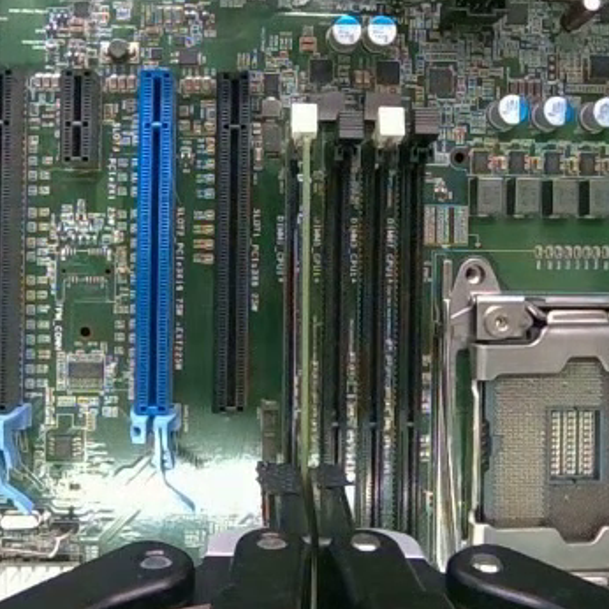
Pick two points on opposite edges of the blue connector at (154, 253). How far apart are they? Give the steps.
Real span: about 10.7 cm
Edges: (154, 69), (154, 465)
Apparent span = 465 - 69 = 396 px
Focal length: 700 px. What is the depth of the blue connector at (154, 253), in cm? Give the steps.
Distance = focal length * real span / apparent span = 700 * 10.7 / 396 = 18.9 cm
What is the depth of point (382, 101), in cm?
19.1
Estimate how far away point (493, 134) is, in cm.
19.6
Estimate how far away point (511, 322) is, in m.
0.190
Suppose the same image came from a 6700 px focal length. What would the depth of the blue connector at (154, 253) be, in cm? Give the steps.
Distance = focal length * real span / apparent span = 6700 * 10.7 / 396 = 181.0 cm
